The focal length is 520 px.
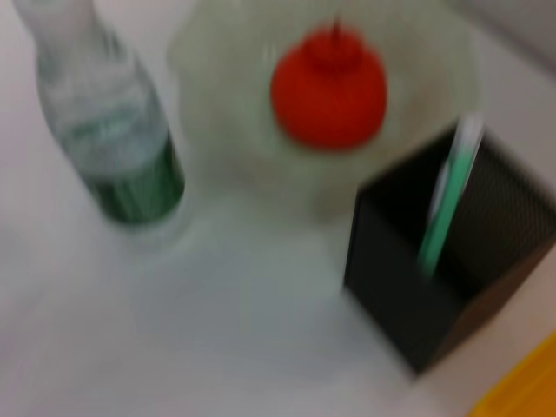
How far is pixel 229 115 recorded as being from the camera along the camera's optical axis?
404 millimetres

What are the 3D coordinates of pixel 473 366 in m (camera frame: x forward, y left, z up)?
(0.321, -0.114, -0.095)

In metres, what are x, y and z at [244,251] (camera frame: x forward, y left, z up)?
(0.363, 0.027, -0.029)

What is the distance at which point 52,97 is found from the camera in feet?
0.853

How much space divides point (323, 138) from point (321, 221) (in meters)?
0.060

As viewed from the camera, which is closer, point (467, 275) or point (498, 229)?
point (498, 229)

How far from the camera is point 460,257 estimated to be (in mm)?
338

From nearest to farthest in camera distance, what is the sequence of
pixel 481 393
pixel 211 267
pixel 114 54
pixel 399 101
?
pixel 114 54, pixel 481 393, pixel 211 267, pixel 399 101

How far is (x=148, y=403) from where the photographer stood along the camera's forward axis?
314mm

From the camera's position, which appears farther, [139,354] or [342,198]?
[342,198]

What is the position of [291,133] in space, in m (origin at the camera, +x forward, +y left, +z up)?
(0.393, -0.006, 0.057)

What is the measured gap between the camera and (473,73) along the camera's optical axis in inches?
14.35

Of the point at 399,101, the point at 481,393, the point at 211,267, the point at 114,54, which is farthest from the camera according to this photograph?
the point at 399,101

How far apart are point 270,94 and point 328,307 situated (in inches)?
6.60

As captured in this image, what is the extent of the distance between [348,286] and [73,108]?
18.9cm

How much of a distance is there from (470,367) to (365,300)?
2.97 inches

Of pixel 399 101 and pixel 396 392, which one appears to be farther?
pixel 399 101

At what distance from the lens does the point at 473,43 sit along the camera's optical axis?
0.459m

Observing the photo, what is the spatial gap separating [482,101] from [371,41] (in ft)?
0.335

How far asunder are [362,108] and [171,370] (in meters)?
0.217

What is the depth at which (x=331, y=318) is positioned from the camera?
33.8 centimetres

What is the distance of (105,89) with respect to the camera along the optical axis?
259mm

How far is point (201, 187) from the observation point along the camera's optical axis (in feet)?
1.284
